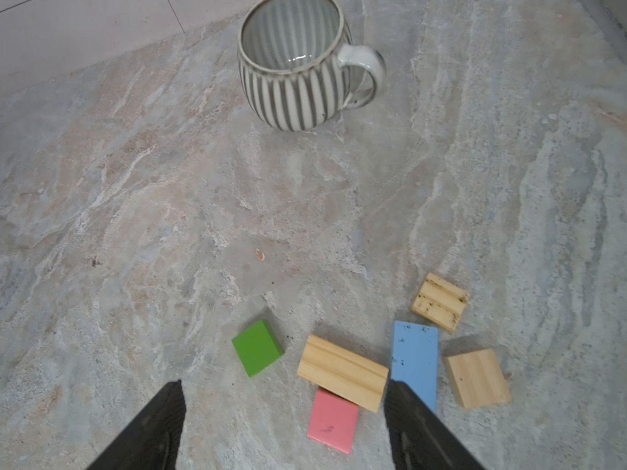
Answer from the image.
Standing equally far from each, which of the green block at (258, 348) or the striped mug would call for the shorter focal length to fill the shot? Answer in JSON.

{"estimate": "the striped mug"}

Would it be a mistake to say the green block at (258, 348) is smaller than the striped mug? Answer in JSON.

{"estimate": "no"}

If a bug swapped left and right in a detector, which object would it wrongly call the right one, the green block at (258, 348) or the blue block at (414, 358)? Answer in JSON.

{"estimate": "the green block"}

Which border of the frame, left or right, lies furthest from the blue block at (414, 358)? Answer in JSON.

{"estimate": "left"}

